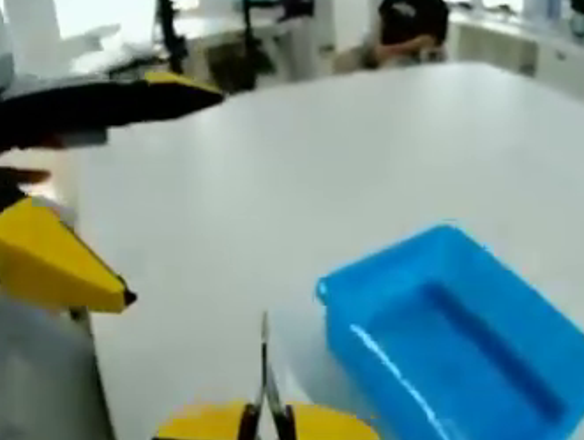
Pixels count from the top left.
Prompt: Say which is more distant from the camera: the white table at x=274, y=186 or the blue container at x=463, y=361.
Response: The white table.

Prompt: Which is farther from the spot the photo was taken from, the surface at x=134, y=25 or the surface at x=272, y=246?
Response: The surface at x=134, y=25.

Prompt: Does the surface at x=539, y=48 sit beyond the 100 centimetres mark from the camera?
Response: Yes.

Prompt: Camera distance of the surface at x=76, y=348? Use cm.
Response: About 23.6 centimetres.

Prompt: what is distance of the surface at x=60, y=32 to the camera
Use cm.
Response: About 295.3 centimetres.

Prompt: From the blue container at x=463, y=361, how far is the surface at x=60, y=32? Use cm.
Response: About 420.3 centimetres.

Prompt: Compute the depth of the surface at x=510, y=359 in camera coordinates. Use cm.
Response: About 21.8 centimetres.

